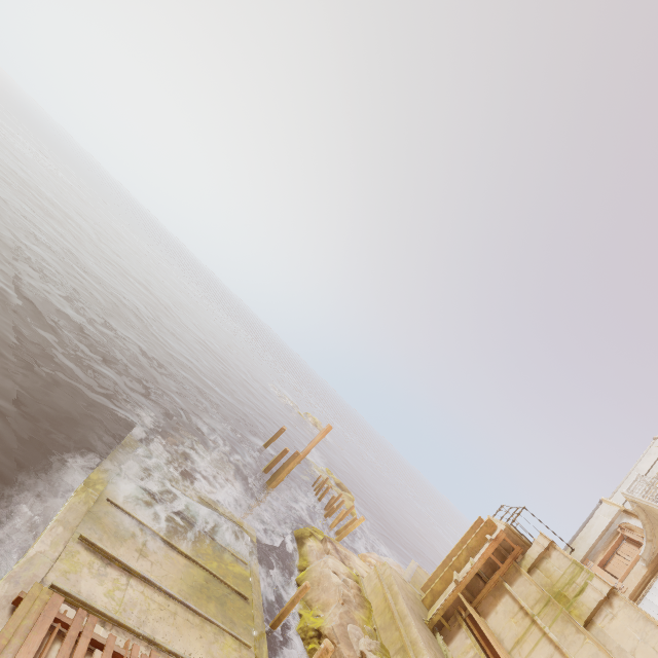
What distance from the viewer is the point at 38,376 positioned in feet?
43.7

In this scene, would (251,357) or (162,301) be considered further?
(251,357)

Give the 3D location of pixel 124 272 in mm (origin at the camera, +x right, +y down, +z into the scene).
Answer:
(-25801, -7084, 41594)

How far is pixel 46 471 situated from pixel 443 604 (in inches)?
589

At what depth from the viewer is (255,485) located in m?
21.0

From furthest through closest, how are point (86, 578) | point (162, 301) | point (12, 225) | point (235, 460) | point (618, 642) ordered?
point (162, 301) → point (12, 225) → point (235, 460) → point (618, 642) → point (86, 578)

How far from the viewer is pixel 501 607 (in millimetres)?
12078

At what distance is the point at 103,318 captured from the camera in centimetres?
2380

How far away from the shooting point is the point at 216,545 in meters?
12.0

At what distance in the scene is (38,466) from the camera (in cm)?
1000

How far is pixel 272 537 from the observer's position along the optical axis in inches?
691

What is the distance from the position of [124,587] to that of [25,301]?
53.4ft

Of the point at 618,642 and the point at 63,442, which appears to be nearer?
the point at 618,642

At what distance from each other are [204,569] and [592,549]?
18.1 m

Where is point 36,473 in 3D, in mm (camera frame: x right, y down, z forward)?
(-8557, 4226, 9625)

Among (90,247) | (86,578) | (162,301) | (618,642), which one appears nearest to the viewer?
(86,578)

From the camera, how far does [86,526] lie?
27.8ft

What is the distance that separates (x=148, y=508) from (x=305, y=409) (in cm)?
6370

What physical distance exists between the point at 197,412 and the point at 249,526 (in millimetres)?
10590

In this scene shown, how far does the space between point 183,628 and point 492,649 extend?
1027 cm

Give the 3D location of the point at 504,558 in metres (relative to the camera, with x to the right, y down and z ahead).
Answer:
(7.08, 9.28, 13.28)

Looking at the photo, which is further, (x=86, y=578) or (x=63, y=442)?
(x=63, y=442)

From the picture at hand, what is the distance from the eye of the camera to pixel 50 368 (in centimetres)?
1438
